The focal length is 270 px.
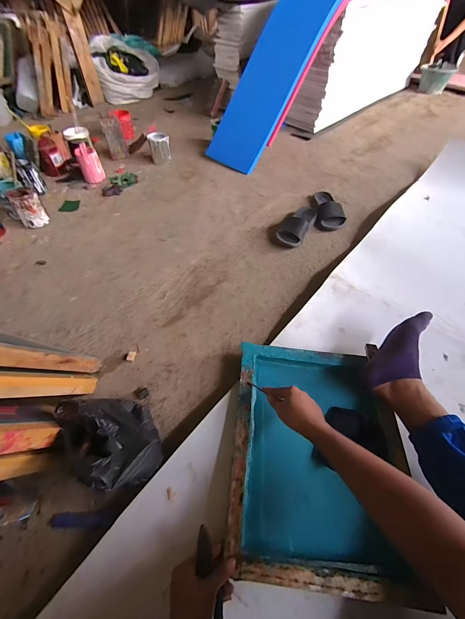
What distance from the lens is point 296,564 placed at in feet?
1.514

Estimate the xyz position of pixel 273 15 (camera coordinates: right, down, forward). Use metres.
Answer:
(0.187, -1.332, 1.230)

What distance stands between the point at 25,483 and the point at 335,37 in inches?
79.63

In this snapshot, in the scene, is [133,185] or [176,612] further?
[133,185]

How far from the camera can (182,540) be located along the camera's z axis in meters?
0.516

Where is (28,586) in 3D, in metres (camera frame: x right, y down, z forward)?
(-0.363, 0.495, 0.484)

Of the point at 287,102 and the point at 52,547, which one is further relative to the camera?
the point at 287,102

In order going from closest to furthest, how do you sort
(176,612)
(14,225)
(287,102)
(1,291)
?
1. (176,612)
2. (1,291)
3. (14,225)
4. (287,102)

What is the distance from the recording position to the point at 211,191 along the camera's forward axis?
124.3cm

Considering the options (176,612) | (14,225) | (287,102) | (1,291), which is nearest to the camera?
(176,612)

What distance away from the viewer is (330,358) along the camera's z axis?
705 millimetres

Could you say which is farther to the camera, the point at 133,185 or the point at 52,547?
the point at 133,185

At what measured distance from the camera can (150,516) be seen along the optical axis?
0.521m

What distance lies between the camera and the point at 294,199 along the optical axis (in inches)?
48.25

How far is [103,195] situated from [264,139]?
814mm

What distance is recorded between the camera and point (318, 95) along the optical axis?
1.443 metres

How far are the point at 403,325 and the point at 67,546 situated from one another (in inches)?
34.03

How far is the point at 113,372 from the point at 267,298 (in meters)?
0.501

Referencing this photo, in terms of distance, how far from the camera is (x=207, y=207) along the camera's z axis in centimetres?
117.9

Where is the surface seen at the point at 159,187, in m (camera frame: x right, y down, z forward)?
(-0.339, -0.571, 1.267)

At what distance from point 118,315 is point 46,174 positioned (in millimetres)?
950

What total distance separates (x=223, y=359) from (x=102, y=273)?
53.6 cm

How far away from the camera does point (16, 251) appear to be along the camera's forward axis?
1.024 m
